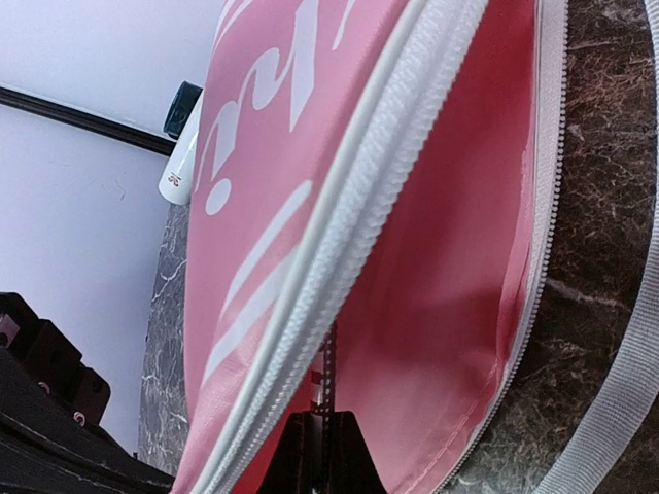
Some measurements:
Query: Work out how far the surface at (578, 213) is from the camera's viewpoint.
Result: I'd estimate 0.10 metres.
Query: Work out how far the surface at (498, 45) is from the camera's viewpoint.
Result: I'd estimate 0.12 metres.
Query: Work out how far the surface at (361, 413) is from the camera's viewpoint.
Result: I'd estimate 0.14 metres.
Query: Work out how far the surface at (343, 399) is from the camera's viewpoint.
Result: I'd estimate 0.14 metres.
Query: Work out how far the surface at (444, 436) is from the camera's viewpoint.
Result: I'd estimate 0.12 metres.
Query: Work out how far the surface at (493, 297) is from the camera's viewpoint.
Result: I'd estimate 0.12 metres.
